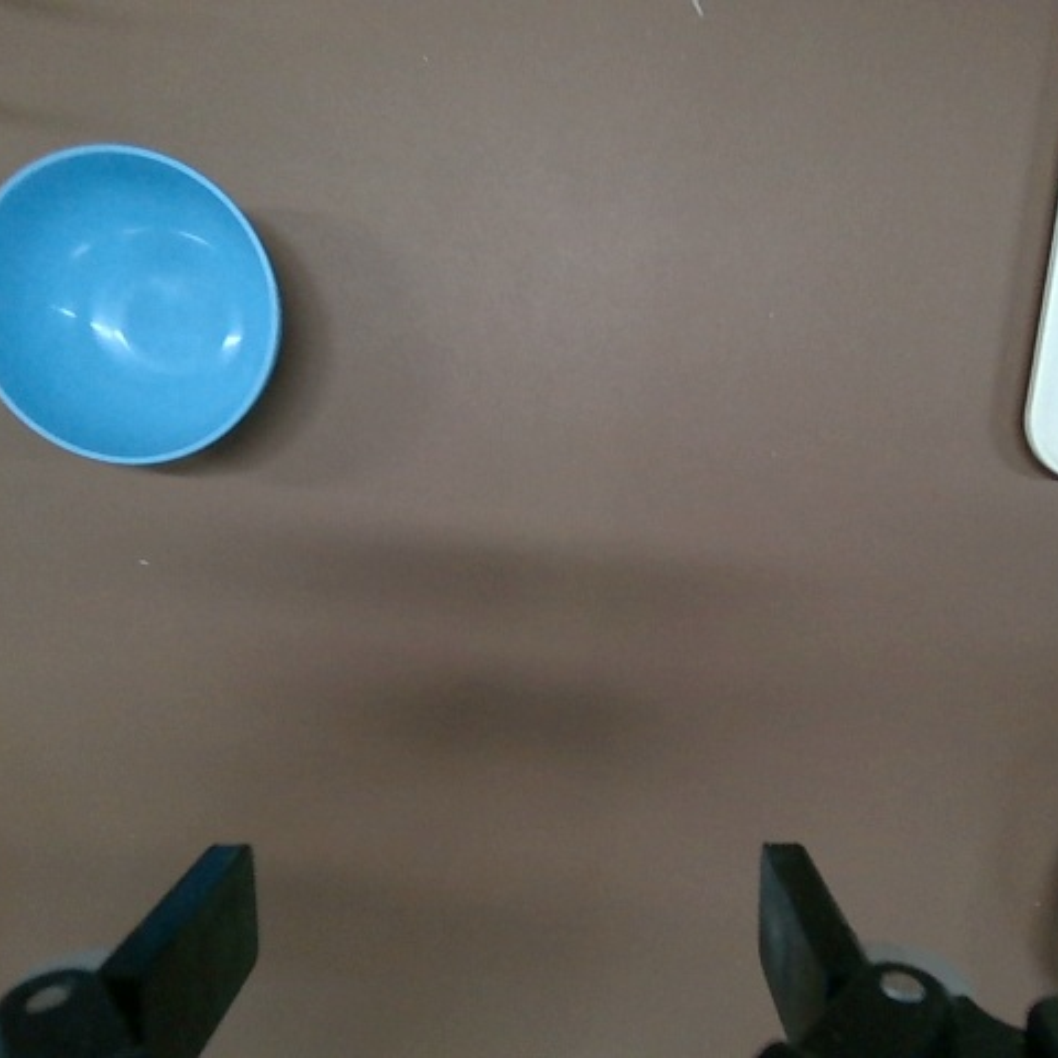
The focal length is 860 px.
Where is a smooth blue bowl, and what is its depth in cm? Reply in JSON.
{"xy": [120, 287], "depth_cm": 39.9}
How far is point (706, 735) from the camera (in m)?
0.464
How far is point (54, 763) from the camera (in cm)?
45.4
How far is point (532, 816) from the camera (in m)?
0.468
